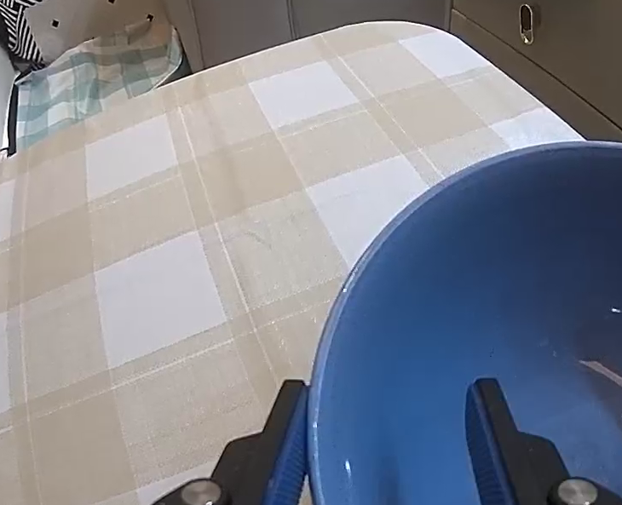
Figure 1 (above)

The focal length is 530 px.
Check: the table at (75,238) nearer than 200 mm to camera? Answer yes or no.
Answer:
No
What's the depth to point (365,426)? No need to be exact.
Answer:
Relative to the camera, point (365,426) sits at a depth of 129 mm.
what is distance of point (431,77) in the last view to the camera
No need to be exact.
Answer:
From the lens, point (431,77) in the last view is about 415 mm away.
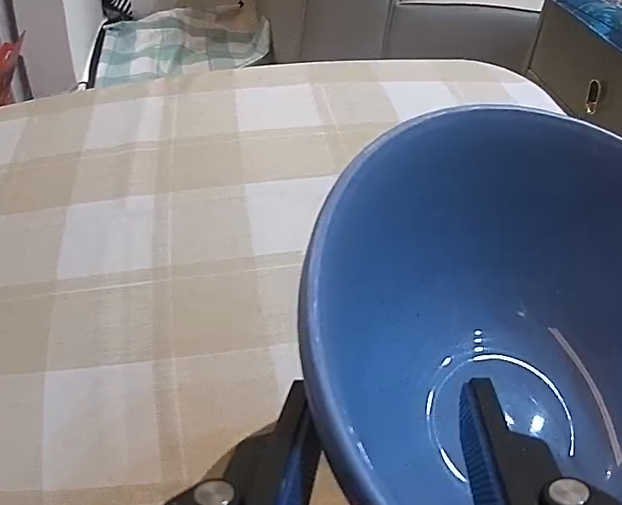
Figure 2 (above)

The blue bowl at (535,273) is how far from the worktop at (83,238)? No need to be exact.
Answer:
From the worktop at (83,238) to the blue bowl at (535,273) it is 317 mm.
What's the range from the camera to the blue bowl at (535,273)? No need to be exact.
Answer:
The distance between the lens and the blue bowl at (535,273) is 186 mm.
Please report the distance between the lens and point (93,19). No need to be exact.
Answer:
The camera is separated from point (93,19) by 1345 mm.
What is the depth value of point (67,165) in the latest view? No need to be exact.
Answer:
The z-distance from the camera to point (67,165) in the latest view is 426 mm.
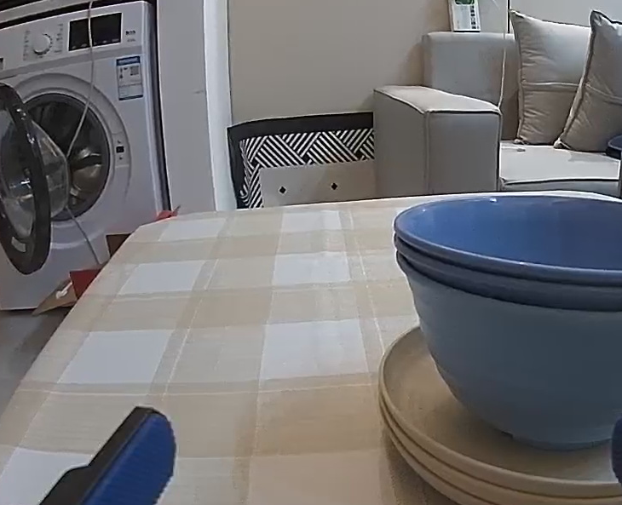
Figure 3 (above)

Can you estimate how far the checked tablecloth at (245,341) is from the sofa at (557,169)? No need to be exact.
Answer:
The vector from the sofa at (557,169) to the checked tablecloth at (245,341) has a length of 1170 mm.
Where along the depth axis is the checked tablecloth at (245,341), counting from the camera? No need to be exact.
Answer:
From where the picture was taken, the checked tablecloth at (245,341) is about 390 mm away.
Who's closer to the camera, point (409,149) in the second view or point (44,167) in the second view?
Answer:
Out of point (409,149) in the second view and point (44,167) in the second view, closest to the camera is point (409,149) in the second view.
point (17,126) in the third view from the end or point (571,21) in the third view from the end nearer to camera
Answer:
Between point (17,126) in the third view from the end and point (571,21) in the third view from the end, the one closer to the camera is point (571,21) in the third view from the end.
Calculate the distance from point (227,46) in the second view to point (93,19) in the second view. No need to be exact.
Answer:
Taking depth into account, point (227,46) in the second view and point (93,19) in the second view are 428 mm apart.
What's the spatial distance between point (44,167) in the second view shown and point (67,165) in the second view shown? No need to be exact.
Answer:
In the real scene, point (44,167) in the second view shown and point (67,165) in the second view shown are separated by 24 mm, point to point.
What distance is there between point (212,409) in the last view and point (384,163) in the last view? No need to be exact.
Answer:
The Euclidean distance from point (212,409) in the last view to point (384,163) in the last view measures 1479 mm.
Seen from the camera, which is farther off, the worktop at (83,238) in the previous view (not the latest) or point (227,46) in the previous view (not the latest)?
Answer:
Of the pair the worktop at (83,238) in the previous view (not the latest) and point (227,46) in the previous view (not the latest), the one farther out is point (227,46) in the previous view (not the latest).
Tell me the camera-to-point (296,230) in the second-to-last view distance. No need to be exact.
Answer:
The camera is separated from point (296,230) in the second-to-last view by 382 mm.
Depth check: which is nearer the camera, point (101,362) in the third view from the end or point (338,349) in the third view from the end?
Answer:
Between point (338,349) in the third view from the end and point (101,362) in the third view from the end, the nearer to the camera turns out to be point (338,349) in the third view from the end.
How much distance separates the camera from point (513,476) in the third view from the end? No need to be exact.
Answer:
From the lens, point (513,476) in the third view from the end is about 80 mm away.
